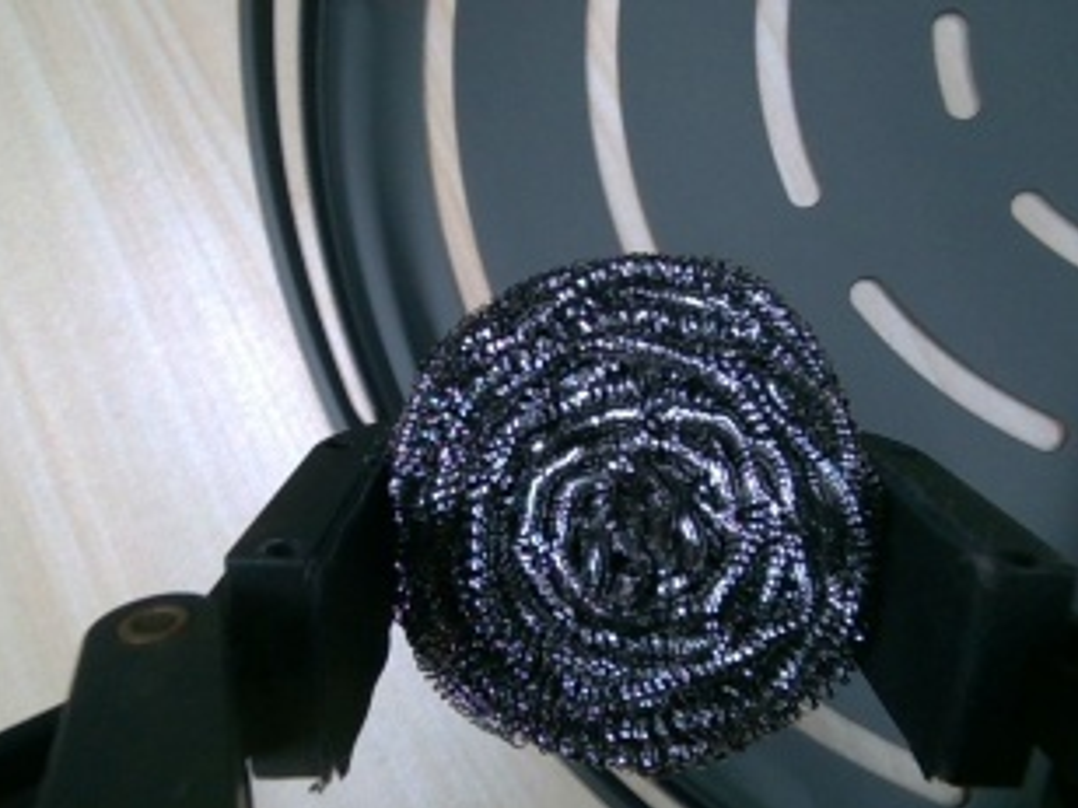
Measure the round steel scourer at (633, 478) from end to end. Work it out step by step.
True size: about 4.8 cm
Endpoints: (633, 257), (633, 767)
Size in the image = 767 - 257 = 510 px
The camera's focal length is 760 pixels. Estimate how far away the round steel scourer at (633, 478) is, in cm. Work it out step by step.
Distance = focal length * true size / size in the image = 760 * 4.8 / 510 = 7.2 cm
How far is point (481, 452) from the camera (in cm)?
7.2
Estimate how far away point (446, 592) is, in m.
0.072
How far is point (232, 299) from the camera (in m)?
0.190
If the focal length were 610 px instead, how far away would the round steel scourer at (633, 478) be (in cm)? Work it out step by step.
Distance = focal length * true size / size in the image = 610 * 4.8 / 510 = 5.7 cm
